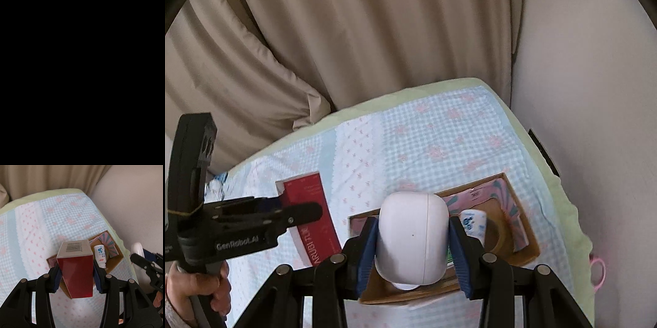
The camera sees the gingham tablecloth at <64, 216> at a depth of 0.418 meters.
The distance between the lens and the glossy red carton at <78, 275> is 0.094 meters.
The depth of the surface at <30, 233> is 0.332 meters.
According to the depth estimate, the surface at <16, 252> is 0.282 meters from the camera.
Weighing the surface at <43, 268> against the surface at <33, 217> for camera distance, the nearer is the surface at <43, 268>.
